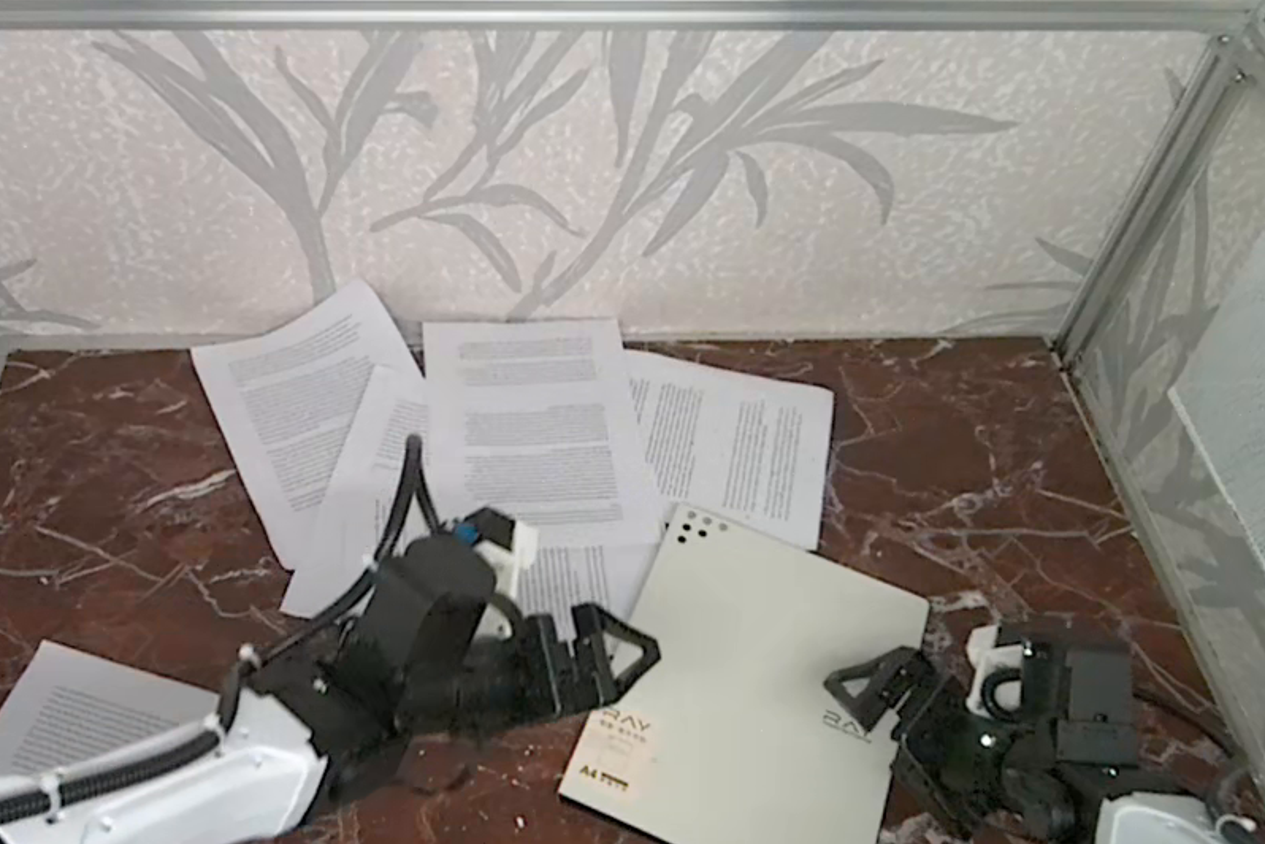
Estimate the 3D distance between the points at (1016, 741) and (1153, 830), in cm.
16.7
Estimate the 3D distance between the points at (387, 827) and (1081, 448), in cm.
77.9
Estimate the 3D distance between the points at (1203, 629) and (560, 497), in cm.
60.6
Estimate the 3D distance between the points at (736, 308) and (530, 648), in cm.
63.8
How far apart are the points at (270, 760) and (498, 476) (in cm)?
57.5
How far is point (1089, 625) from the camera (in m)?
1.030
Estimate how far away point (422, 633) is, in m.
0.651
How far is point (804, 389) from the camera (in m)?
1.201
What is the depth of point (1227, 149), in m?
1.046
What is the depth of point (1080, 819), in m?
0.660
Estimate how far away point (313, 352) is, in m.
1.234
